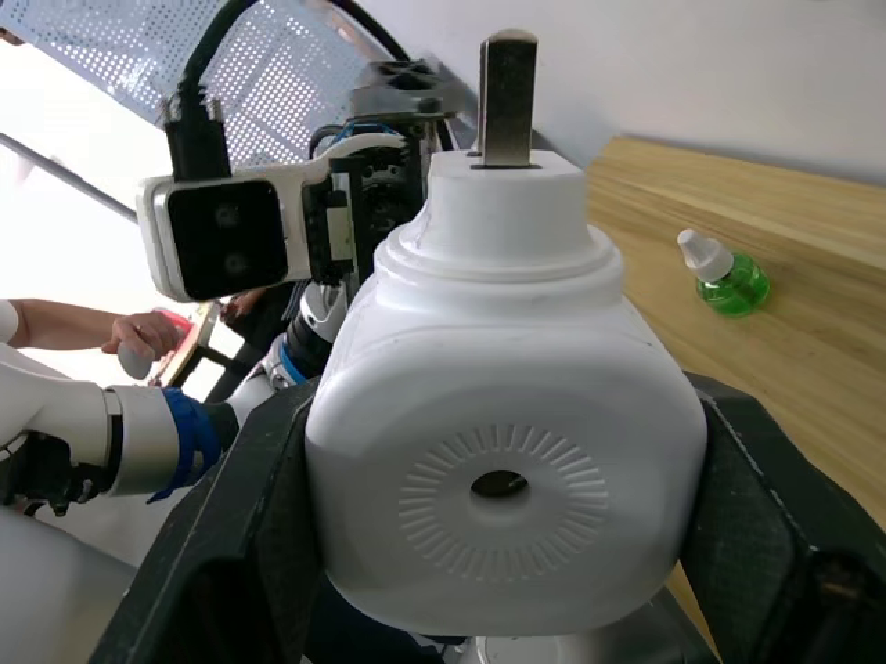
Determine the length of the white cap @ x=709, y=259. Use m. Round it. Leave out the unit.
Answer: 0.05
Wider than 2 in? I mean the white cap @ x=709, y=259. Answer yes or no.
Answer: No.
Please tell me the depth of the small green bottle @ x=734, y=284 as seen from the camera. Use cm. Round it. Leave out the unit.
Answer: 40
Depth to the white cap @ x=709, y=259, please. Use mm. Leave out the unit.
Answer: 386
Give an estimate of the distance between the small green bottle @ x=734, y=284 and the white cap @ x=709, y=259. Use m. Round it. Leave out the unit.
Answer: 0.03
